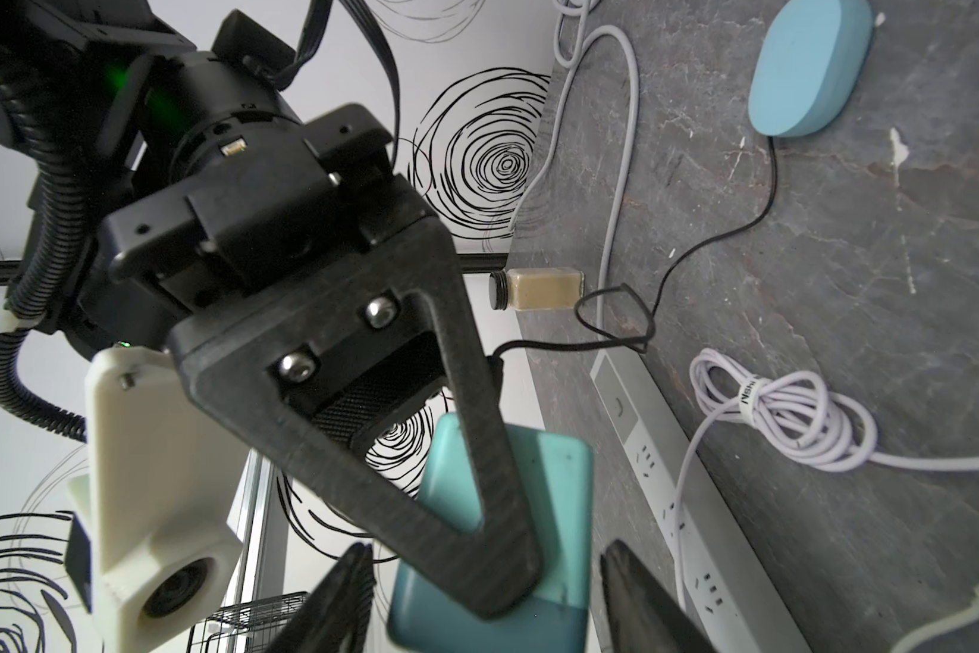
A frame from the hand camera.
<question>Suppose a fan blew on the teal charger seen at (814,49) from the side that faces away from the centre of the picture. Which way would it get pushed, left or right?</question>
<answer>Left</answer>
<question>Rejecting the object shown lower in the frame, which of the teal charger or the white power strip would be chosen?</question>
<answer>The teal charger</answer>
